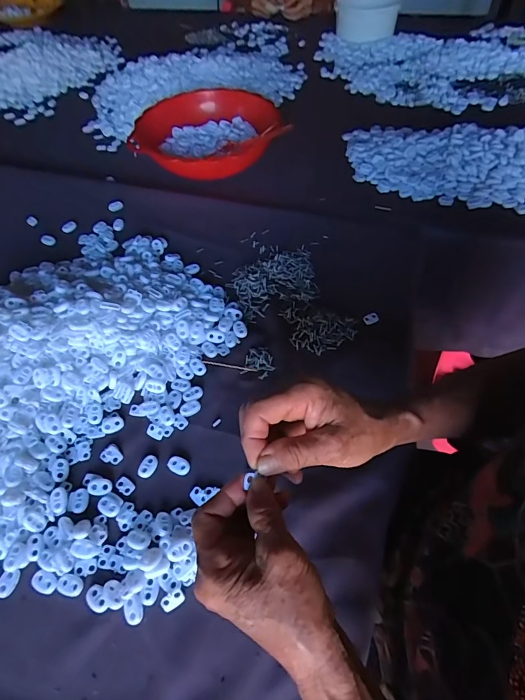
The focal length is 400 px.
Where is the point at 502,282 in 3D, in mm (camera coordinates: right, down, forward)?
(366, -103, 617)

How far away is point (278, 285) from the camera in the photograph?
21.10 inches

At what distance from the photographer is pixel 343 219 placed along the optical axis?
2.029 feet

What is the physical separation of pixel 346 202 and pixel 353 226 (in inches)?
2.47

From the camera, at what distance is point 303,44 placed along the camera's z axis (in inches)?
41.10

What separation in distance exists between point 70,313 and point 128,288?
0.240 feet

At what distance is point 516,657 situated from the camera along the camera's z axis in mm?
193

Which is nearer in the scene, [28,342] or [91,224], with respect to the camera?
[28,342]

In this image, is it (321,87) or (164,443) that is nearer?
(164,443)

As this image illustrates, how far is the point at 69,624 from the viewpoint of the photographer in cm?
33.0

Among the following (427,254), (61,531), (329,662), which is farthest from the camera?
(427,254)

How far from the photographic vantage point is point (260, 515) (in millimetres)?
253

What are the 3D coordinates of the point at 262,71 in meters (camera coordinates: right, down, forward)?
(0.001, -0.604, 0.878)

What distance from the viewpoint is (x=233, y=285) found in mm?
541

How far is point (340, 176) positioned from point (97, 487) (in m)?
0.606

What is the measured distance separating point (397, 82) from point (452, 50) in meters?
0.140

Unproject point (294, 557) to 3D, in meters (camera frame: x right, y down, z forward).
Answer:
(0.018, 0.119, 0.231)

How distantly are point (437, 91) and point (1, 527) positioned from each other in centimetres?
100.5

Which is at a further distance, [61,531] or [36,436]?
[36,436]

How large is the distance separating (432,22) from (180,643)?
8.749 ft

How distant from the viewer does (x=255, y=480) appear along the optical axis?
276 mm

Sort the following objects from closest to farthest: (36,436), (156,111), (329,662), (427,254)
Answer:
(329,662), (36,436), (427,254), (156,111)

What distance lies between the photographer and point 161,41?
1122mm
